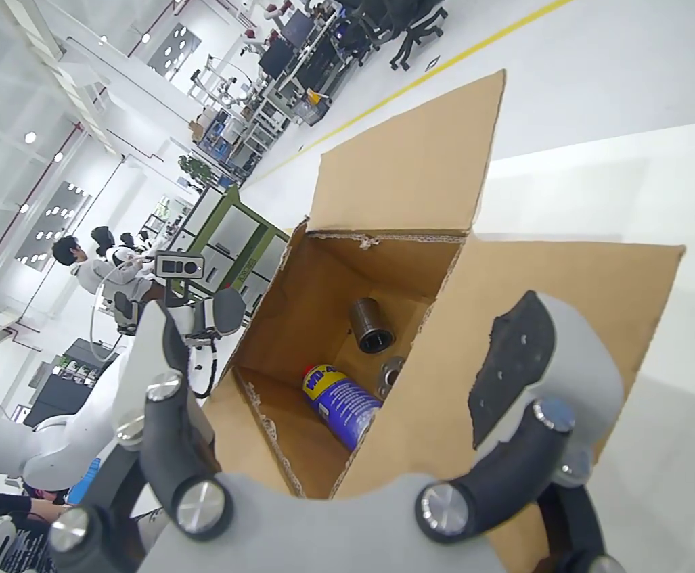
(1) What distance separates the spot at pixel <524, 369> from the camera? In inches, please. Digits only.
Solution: 3.0
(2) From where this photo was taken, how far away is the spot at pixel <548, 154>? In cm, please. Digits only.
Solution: 40.7
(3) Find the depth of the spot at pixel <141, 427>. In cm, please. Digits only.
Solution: 7.5
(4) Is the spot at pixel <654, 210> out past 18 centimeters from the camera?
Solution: Yes
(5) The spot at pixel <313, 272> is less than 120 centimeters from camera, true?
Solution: Yes
